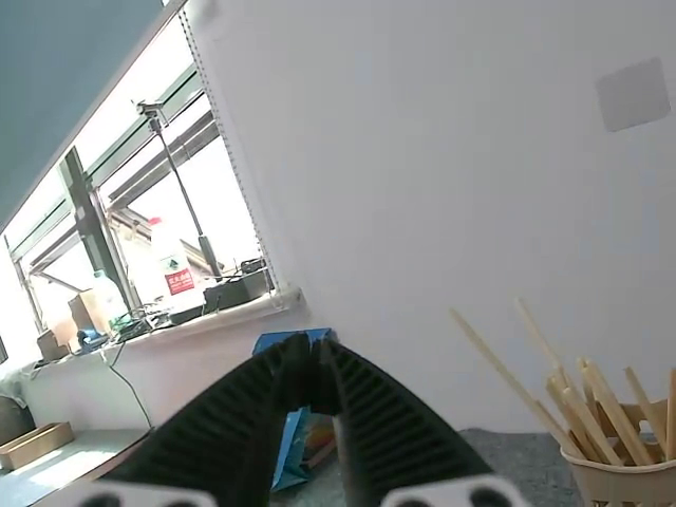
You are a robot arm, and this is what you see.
Of the spot at pixel (188, 293) and the spot at pixel (523, 89), the one with the larger depth is the spot at pixel (188, 293).
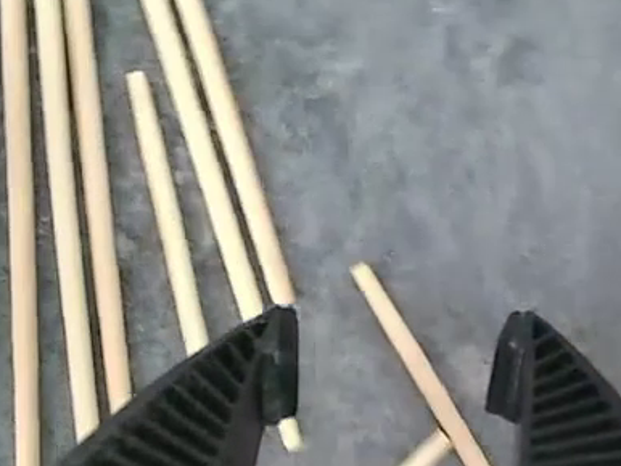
Of the spot at pixel (341, 182) and the spot at pixel (565, 412), the one with the larger depth is the spot at pixel (341, 182).
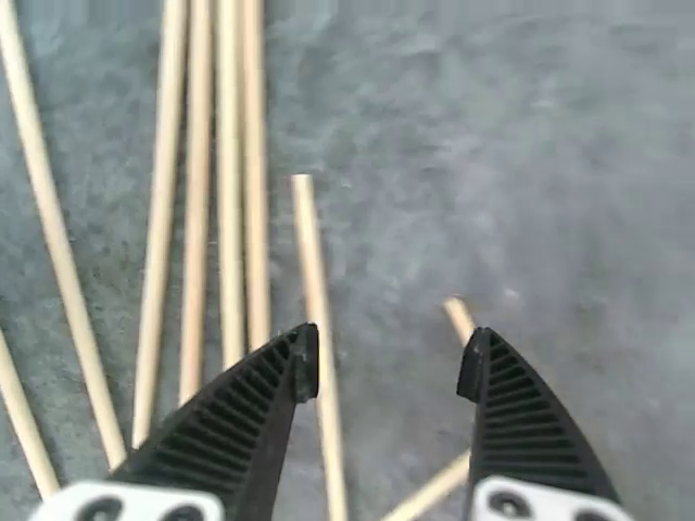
Of the spot at pixel (70, 283) and the spot at pixel (476, 340), the one with the larger depth is the spot at pixel (70, 283).
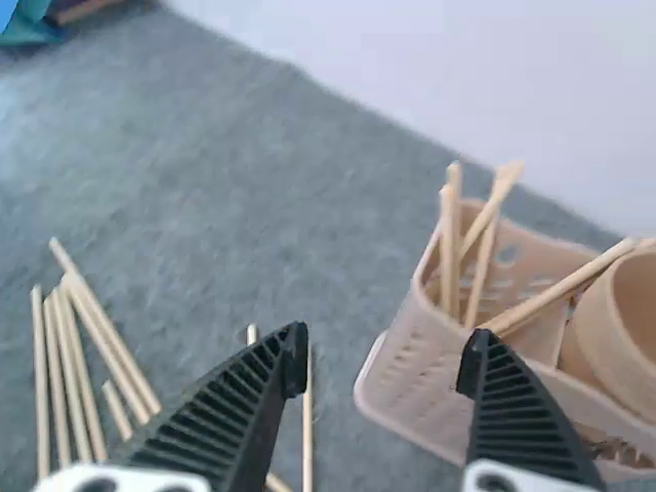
Of the spot at pixel (346, 283) and the spot at pixel (172, 463), the one with the larger depth is the spot at pixel (346, 283).
